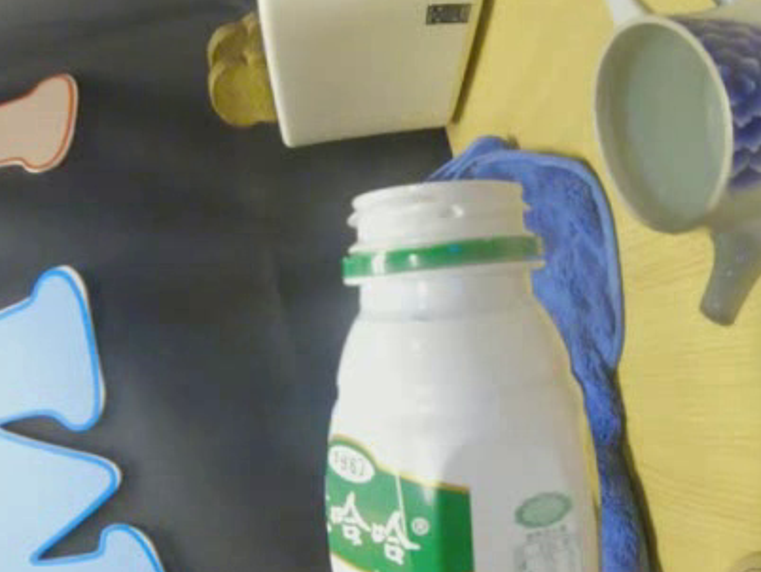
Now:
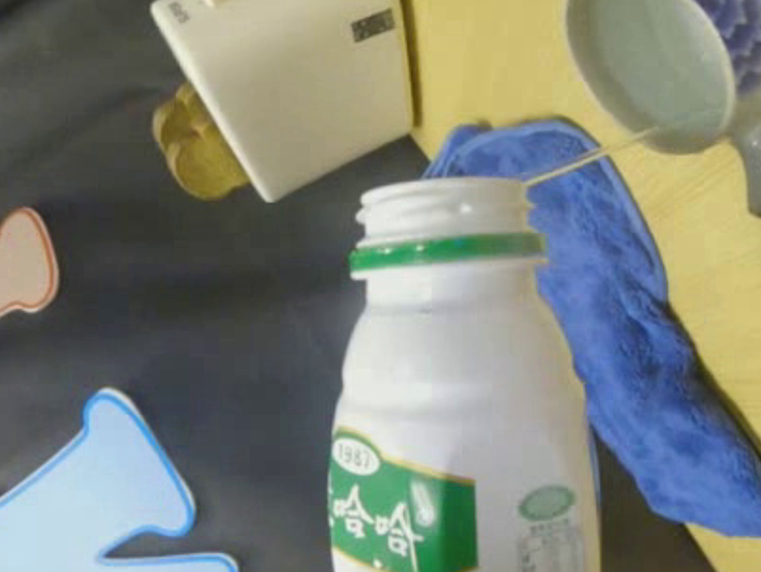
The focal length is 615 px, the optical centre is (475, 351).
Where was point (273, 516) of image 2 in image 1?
[171, 439]
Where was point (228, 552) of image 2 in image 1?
[116, 460]
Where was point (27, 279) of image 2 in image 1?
[40, 140]
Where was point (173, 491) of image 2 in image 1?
[88, 385]
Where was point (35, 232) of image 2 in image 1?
[66, 100]
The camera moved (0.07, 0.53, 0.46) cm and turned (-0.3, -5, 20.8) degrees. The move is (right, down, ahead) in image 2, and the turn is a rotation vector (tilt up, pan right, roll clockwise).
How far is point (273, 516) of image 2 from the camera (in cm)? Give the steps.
Match in image 1: (171, 439)
Lens distortion: too large to triangulate
Depth ≈ 56.2 cm
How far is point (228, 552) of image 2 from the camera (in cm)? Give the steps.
Match in image 1: (116, 460)
Lens distortion: too large to triangulate
Depth ≈ 54.8 cm
